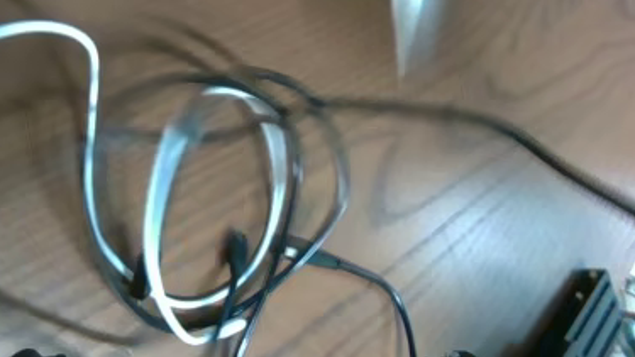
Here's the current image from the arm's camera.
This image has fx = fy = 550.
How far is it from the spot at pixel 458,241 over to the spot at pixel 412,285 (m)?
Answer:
0.060 meters
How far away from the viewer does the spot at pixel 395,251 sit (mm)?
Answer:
355 millimeters
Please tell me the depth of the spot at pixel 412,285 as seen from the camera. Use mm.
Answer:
364 millimeters
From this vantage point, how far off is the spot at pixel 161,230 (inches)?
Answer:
9.6 inches
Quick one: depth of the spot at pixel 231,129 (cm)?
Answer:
27.6 centimeters
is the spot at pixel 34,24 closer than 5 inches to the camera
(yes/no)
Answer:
no
